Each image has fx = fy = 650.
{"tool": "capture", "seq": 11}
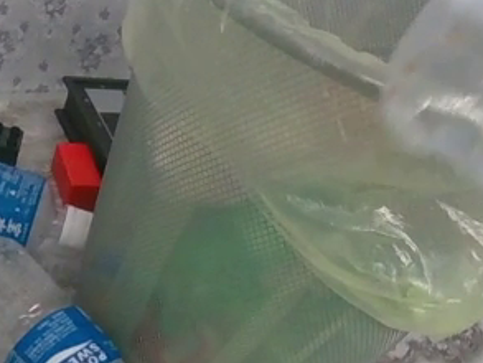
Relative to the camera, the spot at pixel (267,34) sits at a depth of 25.2 cm.
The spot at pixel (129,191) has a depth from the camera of 36.7 cm.
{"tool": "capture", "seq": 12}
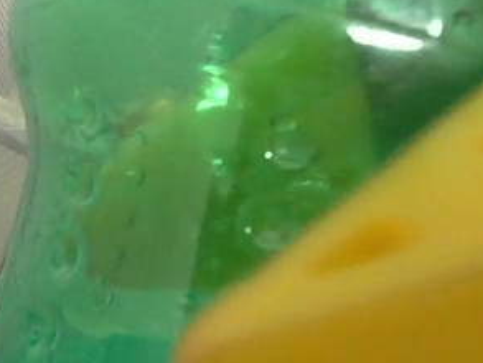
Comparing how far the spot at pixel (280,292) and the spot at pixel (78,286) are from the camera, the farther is the spot at pixel (78,286).
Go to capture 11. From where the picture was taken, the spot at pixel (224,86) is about 27.4 cm away.
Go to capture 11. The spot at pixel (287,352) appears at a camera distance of 35.7 cm.
